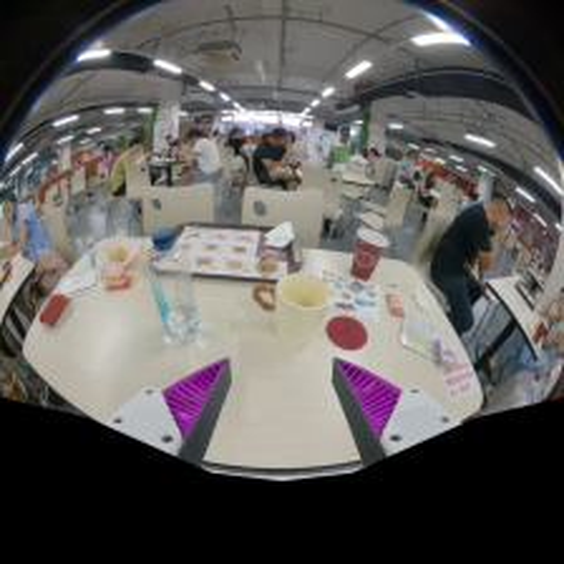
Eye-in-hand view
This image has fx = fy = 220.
Estimate the cream mug's real width, not how big it looks in the image. I need it in m. Answer: 0.107m
